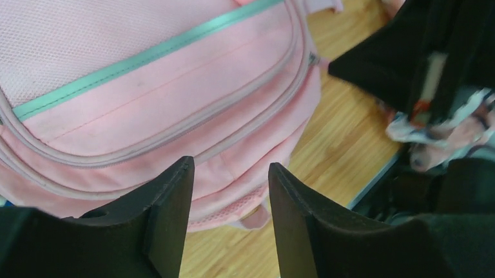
### Along the tool's pointing axis, how far past the tip is the strap at (318, 1) in mm?
311 mm

### Give me the side offset to the strap at (318, 1), measured from the fingertips. [mm]
right by 117 mm

### Approach-axis distance from fingertips to the bag at (127, 72), please. [mm]
74 mm

